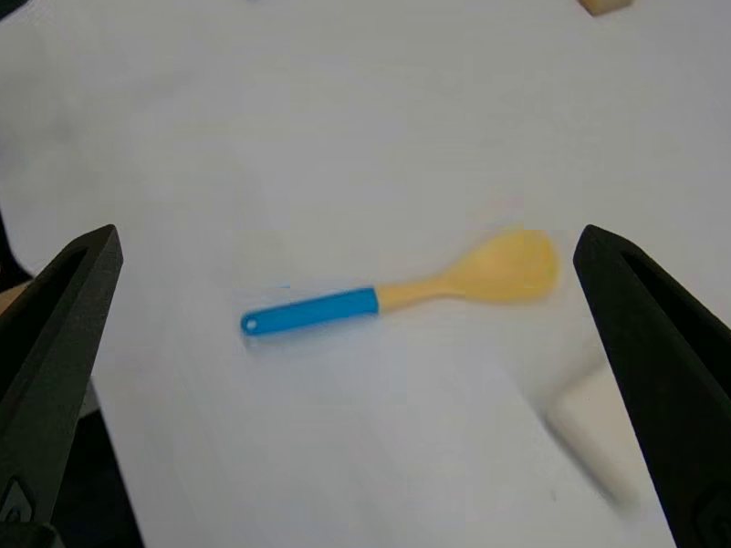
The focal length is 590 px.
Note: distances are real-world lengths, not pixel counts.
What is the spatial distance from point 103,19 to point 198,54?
3.90 inches

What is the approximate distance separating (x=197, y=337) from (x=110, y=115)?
19.7cm

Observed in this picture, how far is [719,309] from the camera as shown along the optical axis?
381mm

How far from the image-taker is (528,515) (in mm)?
331

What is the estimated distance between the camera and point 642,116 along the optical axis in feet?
1.436

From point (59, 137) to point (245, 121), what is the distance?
0.470 feet

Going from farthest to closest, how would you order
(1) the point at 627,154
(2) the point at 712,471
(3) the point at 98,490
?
1. (1) the point at 627,154
2. (3) the point at 98,490
3. (2) the point at 712,471

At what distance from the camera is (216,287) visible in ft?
1.223

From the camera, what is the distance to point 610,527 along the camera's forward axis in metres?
0.331

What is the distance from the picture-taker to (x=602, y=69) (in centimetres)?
45.3

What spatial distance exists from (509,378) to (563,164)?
15.6 centimetres

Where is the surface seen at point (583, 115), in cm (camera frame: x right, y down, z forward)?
(15.2, -11.2, 43.6)

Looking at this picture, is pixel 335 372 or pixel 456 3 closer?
pixel 335 372

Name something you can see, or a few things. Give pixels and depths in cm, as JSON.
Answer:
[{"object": "spoon", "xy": [405, 290], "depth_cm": 36.8}]

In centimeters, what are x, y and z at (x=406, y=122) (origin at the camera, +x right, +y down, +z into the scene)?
(2.8, -10.8, 42.7)

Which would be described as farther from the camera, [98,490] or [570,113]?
[570,113]

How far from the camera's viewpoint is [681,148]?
1.402 feet

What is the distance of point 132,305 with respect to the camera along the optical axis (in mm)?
367
